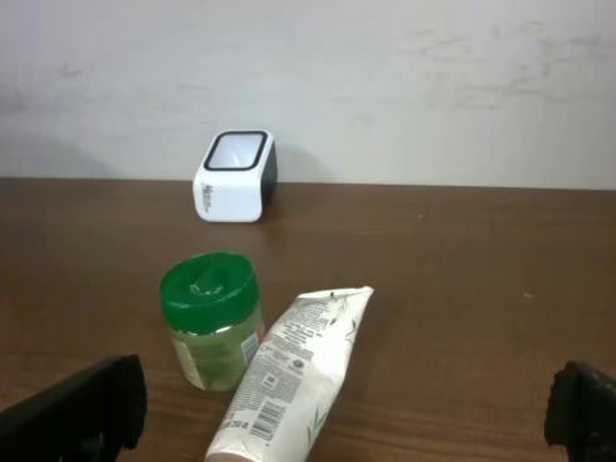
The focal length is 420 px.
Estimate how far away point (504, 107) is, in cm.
54.8
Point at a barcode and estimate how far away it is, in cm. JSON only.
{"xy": [271, 415], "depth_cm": 23.8}
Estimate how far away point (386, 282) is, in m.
0.417
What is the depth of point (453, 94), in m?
0.551
